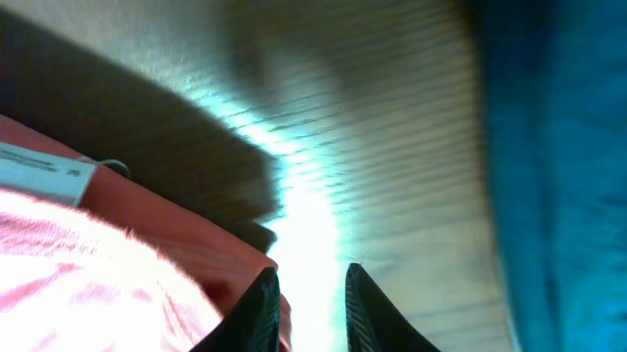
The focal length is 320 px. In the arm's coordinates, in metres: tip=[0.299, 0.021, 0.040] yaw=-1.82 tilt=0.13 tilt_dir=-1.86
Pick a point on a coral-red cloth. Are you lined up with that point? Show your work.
Coral-red cloth: at (99, 296)
Going straight down, the gripper lands at: (295, 201)
Offset right in the picture ≈ -0.093 m
Offset up in the picture ≈ -0.043 m
Picture right, in the arm's axes = (cos(yaw), sin(yaw)) = (cos(-1.82), sin(-1.82)) = (-0.247, -0.969)
Picture up, in the arm's axes = (-sin(yaw), cos(yaw)) = (0.969, -0.247)
Move = offset right × picture right + offset up × picture up = -0.093 × (-0.247, -0.969) + (-0.043) × (0.969, -0.247) = (-0.019, 0.101) m
Target = tip + move = (0.299, 0.021) + (-0.019, 0.101) = (0.280, 0.122) m
Distance to move = √((-0.019)² + 0.101²) = 0.103 m
Lined up (within 0.02 m)? 0.103 ≥ 0.02, so no
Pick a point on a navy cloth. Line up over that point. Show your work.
Navy cloth: at (554, 42)
Going straight down, the gripper lands at: (295, 201)
Offset right in the picture ≈ 0.073 m
Offset up in the picture ≈ 0.068 m
Picture right, in the arm's axes = (cos(yaw), sin(yaw)) = (cos(-1.82), sin(-1.82)) = (-0.247, -0.969)
Picture up, in the arm's axes = (-sin(yaw), cos(yaw)) = (0.969, -0.247)
Move = offset right × picture right + offset up × picture up = 0.073 × (-0.247, -0.969) + 0.068 × (0.969, -0.247) = (0.048, -0.088) m
Target = tip + move = (0.299, 0.021) + (0.048, -0.088) = (0.347, -0.067) m
Distance to move = √(0.048² + (-0.088)²) = 0.100 m
Lined up before the move (within 0.02 m)? 0.100 ≥ 0.02, so no
